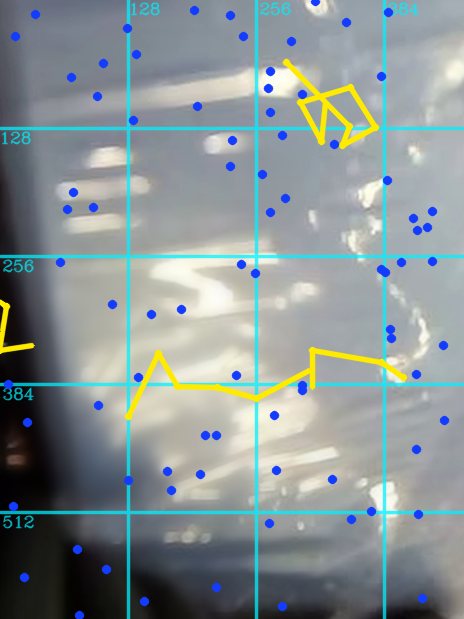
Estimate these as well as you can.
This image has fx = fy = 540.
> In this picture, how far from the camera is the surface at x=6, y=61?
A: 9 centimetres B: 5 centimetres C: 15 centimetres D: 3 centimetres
A: 9 centimetres
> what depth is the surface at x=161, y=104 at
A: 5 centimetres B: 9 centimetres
B: 9 centimetres
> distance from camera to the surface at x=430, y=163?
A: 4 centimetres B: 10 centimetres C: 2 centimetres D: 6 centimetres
B: 10 centimetres
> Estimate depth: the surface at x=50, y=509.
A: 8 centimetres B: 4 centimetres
A: 8 centimetres
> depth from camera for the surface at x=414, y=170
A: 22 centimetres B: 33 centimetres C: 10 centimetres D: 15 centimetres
C: 10 centimetres
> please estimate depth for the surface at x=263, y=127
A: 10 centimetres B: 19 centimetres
A: 10 centimetres
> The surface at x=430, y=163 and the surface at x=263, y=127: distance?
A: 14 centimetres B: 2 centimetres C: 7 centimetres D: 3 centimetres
D: 3 centimetres
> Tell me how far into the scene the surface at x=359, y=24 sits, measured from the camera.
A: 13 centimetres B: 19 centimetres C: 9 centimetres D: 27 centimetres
C: 9 centimetres
